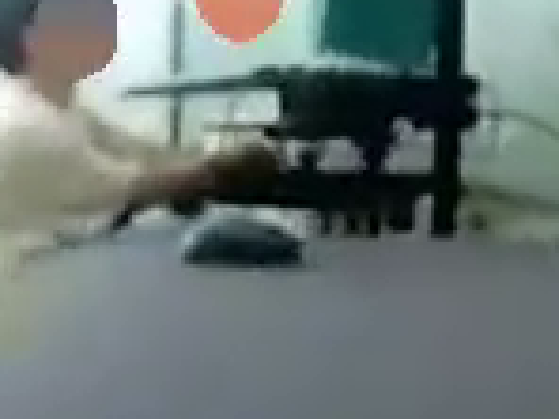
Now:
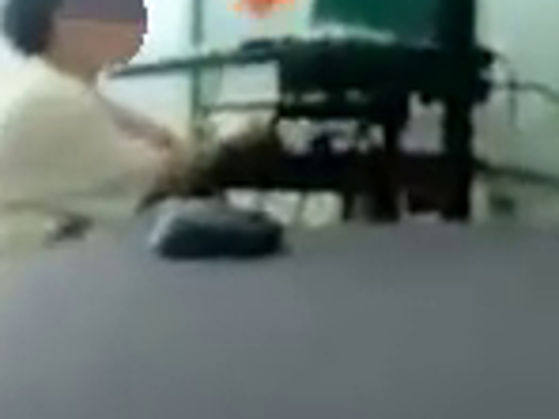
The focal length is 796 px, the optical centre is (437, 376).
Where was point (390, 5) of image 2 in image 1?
[386, 37]
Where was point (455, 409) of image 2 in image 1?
[468, 392]
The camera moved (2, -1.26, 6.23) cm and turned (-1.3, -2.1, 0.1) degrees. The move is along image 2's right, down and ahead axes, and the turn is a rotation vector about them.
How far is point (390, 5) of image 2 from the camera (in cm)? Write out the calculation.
Same point in image 1: (386, 37)
Lens distortion: too large to triangulate
Estimated depth ≈ 75.7 cm
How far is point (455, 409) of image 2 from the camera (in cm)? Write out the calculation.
Same point in image 1: (468, 392)
Lens distortion: small
Corrected for the turn = (468, 392) rotated by (1.3, 2.1, -0.1) degrees = (497, 374)
Parallax in x = 497 - 455 = 42 px
Pixels from centre = 497 - 437 = 60 px
Depth = (focal length * move right - pixels from centre * move ahead) / parallax = (796 * 2 - 60 * 6.23) / 42 = (1592 - 373.8) / 42 = 1218.2 / 42 = 29.0 cm
